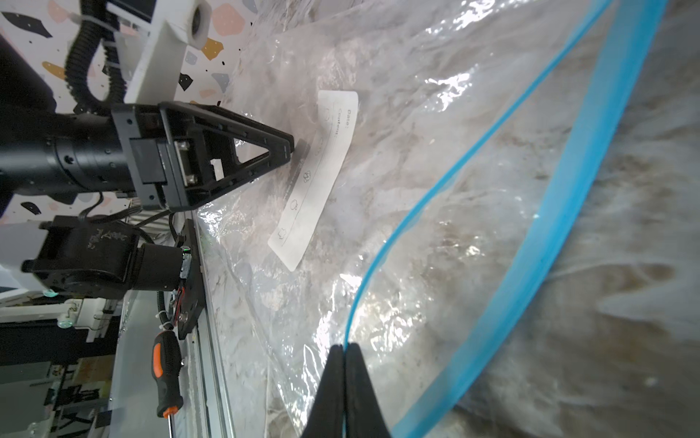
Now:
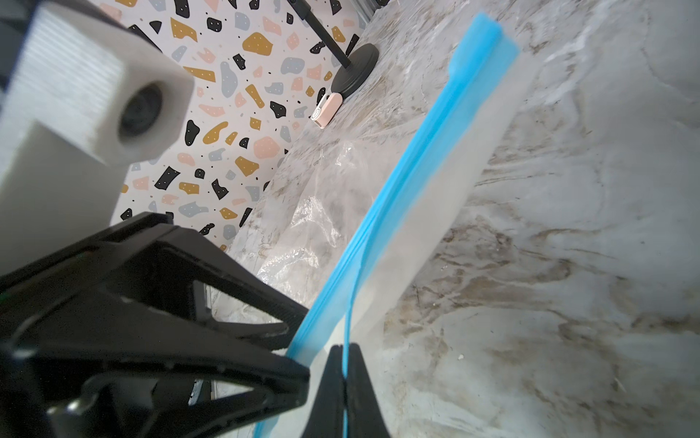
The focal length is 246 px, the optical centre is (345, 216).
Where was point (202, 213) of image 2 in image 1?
hidden
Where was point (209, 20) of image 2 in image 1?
out of view
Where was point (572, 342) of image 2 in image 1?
[566, 69]
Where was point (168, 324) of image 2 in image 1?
moved
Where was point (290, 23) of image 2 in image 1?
out of view
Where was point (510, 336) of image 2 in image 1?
[490, 96]
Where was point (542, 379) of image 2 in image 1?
[522, 124]
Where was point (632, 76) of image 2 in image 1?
out of view
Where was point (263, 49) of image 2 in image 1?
out of view
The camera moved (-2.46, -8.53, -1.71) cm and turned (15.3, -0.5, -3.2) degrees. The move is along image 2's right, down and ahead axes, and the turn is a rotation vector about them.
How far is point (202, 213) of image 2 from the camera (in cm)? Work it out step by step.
In image 1: hidden, so can't triangulate
Depth by eye ≈ 59.6 cm
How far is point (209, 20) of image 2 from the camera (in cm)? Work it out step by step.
In image 1: out of view, so can't triangulate
Depth by eye ≈ 49.6 cm
